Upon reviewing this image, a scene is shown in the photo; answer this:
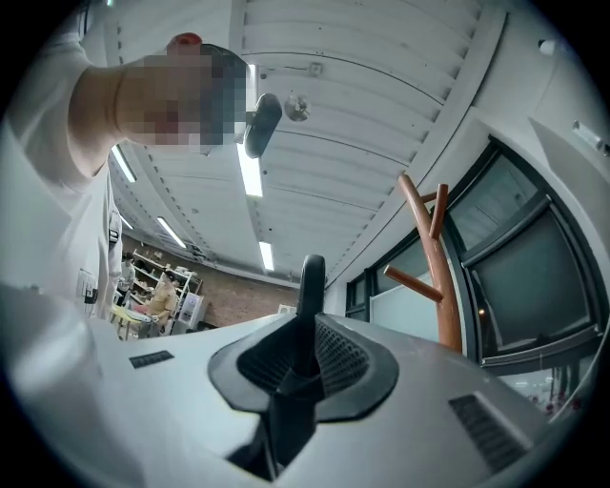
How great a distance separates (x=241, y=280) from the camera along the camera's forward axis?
14.186ft

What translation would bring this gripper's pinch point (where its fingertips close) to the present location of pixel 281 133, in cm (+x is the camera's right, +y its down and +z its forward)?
(-25.2, -118.5, 118.0)

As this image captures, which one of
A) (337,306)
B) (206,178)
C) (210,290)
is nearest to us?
(206,178)

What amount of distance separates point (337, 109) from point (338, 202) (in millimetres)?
1139

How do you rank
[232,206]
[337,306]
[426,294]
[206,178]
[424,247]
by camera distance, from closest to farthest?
[426,294] → [424,247] → [206,178] → [232,206] → [337,306]

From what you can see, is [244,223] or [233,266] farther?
[233,266]

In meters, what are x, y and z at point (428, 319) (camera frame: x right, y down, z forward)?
(1.271, 0.810, 1.126)

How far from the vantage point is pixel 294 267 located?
4028 mm

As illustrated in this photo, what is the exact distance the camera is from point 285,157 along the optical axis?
4.954 feet

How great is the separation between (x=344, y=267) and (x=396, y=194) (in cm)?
190.8

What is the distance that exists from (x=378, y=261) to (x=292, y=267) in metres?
2.379

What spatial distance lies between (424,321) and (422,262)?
0.699 metres

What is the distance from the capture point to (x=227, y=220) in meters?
2.702

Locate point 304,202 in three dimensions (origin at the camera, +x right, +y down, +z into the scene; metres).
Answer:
(-0.029, -0.574, 2.037)

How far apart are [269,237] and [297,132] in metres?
2.108

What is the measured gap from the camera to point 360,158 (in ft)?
4.508

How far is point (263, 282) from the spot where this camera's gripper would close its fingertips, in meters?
4.653

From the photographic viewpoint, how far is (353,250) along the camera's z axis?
265.6cm

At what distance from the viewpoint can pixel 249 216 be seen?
7.071ft

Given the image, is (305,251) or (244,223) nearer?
(244,223)

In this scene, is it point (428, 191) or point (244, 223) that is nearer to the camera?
point (428, 191)

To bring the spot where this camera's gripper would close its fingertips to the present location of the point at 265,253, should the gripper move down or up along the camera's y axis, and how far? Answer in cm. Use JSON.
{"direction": "down", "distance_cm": 15.8}

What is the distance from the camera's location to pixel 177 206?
8.365 ft

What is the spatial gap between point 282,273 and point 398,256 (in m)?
3.466

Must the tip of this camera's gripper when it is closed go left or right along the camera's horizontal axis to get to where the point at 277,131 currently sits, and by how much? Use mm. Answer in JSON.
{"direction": "left", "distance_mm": 290}

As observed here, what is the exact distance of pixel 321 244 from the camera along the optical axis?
2.859 metres

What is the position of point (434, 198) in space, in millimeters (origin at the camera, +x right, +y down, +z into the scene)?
(319, -109, 283)
